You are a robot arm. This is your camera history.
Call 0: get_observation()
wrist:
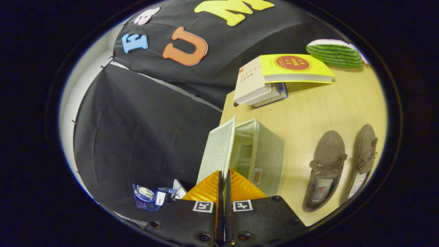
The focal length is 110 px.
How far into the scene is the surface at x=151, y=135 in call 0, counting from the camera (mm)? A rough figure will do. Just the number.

857

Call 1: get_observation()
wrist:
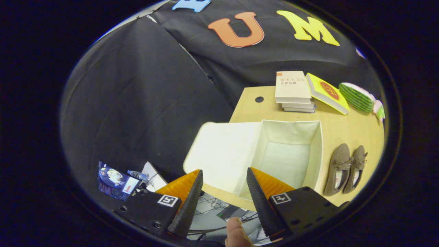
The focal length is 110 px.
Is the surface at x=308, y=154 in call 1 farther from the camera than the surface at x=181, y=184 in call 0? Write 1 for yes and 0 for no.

0

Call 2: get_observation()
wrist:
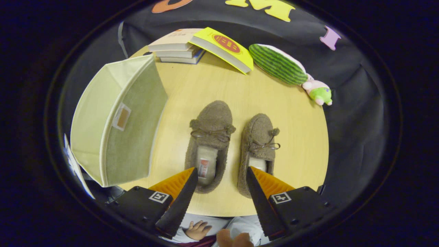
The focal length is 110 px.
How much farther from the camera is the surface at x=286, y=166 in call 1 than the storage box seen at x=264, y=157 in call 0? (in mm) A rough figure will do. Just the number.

125

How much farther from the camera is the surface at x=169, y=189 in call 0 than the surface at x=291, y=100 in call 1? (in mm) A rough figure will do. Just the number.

428

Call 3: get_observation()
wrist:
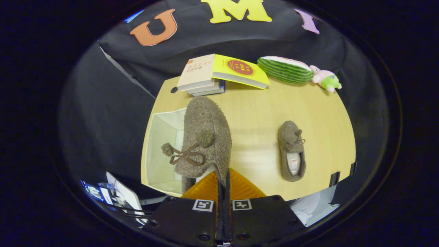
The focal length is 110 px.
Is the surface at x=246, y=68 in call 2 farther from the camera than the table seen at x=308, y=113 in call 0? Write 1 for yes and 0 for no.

1

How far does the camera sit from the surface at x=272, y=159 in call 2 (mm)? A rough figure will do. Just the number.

211

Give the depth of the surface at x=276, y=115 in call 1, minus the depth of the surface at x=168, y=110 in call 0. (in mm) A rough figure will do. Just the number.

-340

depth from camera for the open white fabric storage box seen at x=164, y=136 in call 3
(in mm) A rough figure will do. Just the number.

389

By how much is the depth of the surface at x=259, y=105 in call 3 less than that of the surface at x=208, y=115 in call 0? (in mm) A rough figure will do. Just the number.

557

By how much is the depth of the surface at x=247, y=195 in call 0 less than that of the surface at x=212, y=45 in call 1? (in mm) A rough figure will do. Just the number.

500

